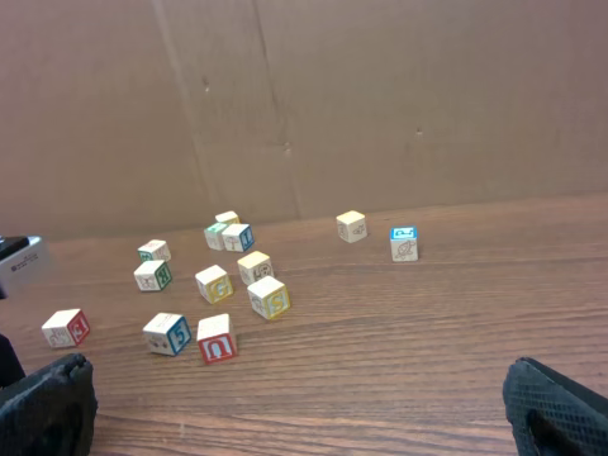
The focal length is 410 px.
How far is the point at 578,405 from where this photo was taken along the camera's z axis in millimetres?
70

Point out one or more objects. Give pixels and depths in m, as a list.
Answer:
- cardboard wall [416,88]: 0.542 m

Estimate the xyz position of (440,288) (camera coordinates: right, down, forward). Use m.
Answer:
(0.141, 0.062, 0.424)

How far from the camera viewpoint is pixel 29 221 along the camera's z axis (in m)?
0.805

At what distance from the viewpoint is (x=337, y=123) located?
584 millimetres

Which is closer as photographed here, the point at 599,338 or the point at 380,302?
the point at 599,338

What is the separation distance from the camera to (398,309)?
407mm

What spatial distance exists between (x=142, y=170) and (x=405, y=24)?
0.463 m

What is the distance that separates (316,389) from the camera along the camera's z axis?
1.095ft

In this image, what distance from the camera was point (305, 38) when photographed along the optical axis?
541mm

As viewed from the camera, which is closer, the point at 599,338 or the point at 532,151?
the point at 599,338

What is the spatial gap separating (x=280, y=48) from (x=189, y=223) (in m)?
0.332

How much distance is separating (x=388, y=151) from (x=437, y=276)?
0.218m

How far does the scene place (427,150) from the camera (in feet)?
1.891

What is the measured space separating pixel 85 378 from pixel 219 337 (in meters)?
0.294

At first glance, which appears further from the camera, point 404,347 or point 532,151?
point 532,151

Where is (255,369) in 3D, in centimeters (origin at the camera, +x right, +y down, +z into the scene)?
(-4.3, 12.6, 36.8)

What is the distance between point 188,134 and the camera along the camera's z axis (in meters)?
0.639
